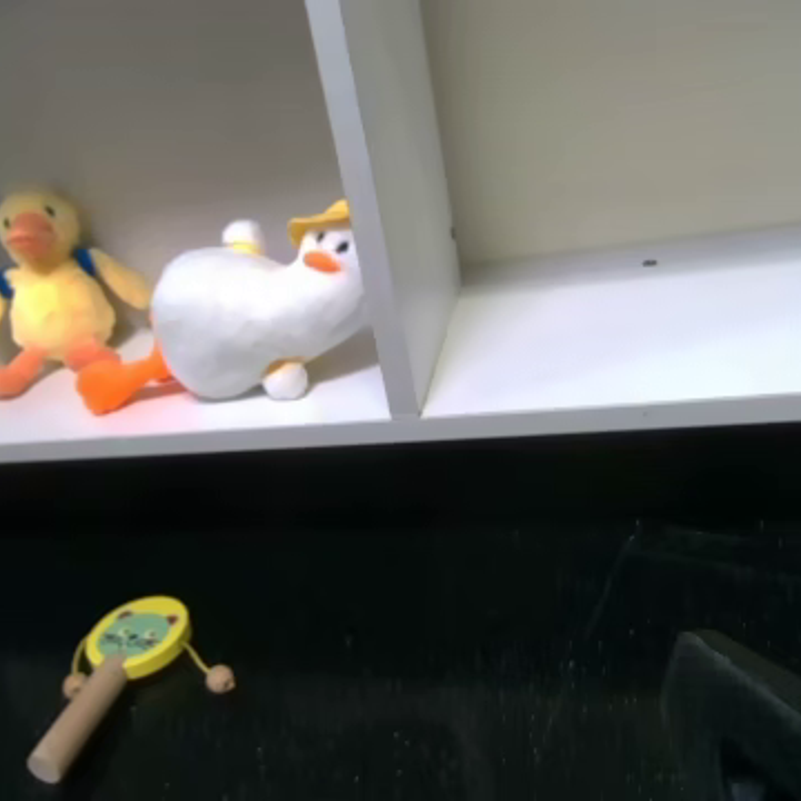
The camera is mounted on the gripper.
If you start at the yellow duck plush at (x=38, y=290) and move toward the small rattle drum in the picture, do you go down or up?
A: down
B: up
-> A
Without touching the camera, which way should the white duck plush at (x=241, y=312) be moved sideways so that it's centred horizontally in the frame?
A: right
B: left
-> A
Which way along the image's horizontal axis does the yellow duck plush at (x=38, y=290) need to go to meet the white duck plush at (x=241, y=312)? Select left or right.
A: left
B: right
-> B
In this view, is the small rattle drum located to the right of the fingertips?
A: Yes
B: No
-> B
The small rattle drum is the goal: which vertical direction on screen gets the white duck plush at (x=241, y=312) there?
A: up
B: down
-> B
